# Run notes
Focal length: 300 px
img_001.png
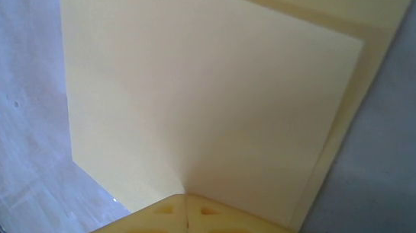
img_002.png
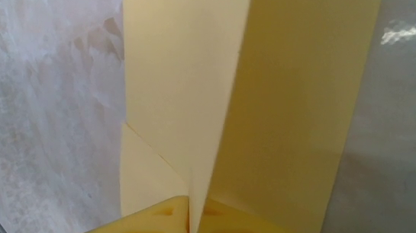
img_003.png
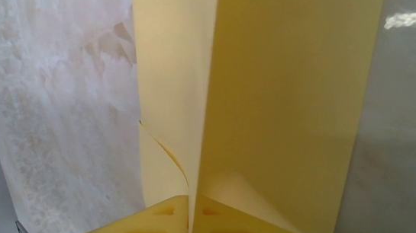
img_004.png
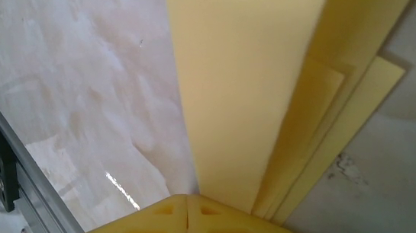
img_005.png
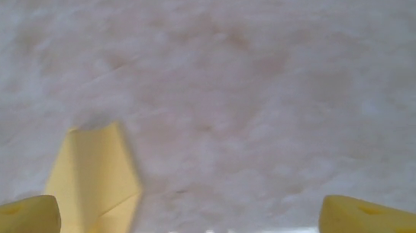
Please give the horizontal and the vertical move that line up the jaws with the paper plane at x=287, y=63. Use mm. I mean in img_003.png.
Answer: 26 mm right, then 46 mm up
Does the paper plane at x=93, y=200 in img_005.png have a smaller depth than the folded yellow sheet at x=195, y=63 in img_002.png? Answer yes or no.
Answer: no
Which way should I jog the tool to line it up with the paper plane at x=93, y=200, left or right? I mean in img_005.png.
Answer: left
